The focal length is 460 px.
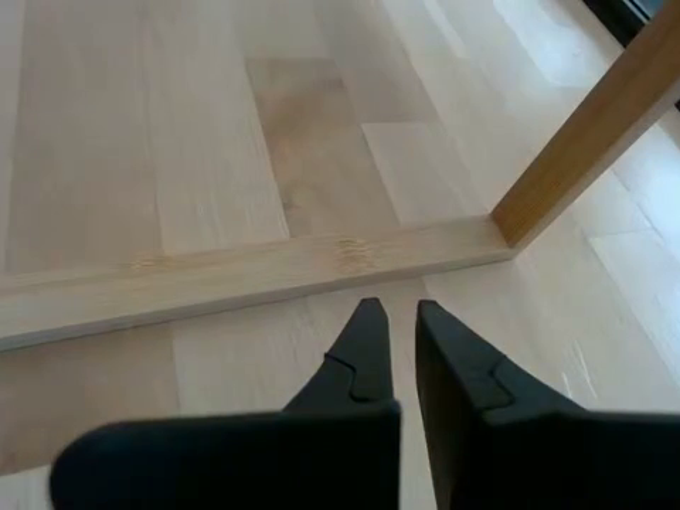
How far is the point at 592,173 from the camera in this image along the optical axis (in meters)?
0.151

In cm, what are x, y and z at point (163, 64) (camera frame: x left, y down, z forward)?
(7.9, -8.6, 20.7)

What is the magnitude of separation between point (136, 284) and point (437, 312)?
3.99 inches

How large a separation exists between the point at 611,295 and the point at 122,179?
8.11 inches

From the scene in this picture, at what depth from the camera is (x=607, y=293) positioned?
197 mm

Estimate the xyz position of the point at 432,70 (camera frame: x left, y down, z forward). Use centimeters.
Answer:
(-5.2, -10.4, 25.5)

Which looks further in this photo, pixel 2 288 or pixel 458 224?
pixel 458 224

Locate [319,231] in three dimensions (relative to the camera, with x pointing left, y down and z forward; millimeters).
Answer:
(8, -9, 178)

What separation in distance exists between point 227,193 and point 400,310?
10.6 centimetres

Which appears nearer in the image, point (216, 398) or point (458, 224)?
point (216, 398)

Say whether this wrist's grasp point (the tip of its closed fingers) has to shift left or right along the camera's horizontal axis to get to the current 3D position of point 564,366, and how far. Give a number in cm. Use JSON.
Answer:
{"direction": "right", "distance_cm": 7.2}

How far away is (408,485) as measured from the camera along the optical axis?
13.7cm

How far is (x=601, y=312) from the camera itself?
19.1 cm

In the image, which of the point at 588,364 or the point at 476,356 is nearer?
the point at 476,356

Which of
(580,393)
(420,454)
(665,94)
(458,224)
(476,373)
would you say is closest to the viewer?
(476,373)

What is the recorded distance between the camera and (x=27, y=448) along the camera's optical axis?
0.397 feet

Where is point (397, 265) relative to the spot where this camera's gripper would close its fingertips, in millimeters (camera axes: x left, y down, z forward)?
(-8, -14, 67)

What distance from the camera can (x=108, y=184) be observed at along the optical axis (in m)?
0.168

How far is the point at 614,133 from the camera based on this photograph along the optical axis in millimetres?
136

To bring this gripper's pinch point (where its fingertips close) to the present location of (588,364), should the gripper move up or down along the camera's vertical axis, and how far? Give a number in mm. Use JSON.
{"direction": "down", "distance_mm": 25}

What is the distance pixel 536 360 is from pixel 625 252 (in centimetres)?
8.6

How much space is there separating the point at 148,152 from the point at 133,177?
1.3 centimetres

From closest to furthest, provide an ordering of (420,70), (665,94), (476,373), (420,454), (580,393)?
(476,373)
(665,94)
(420,454)
(580,393)
(420,70)

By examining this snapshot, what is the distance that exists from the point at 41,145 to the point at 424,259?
0.149 metres

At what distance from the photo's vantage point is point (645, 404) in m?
0.172

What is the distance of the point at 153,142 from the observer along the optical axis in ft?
0.600

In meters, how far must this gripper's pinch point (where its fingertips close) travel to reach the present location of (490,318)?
0.081
